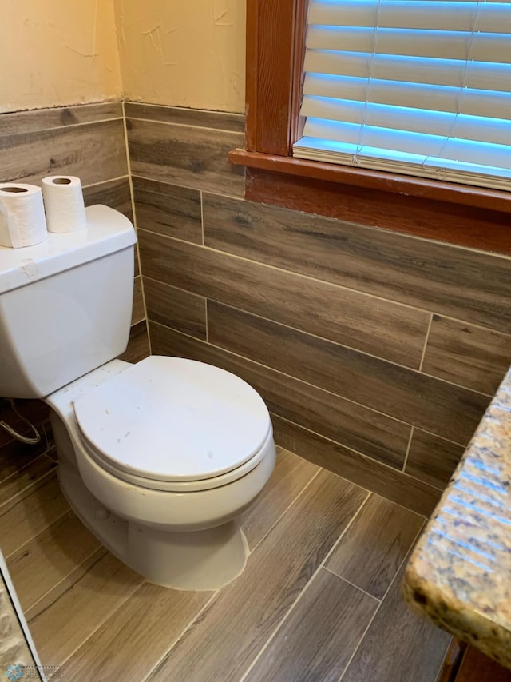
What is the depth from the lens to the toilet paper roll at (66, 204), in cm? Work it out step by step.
Edges: (62, 175), (62, 233)
True span parallel to the image plane ≈ 13.7 cm
Span in the image = 233 − 175 = 58 px
Focal length ≈ 540 px
Depth = focal length × true span ÷ span in the image = 540 × 13.7 ÷ 58 = 127.6 cm
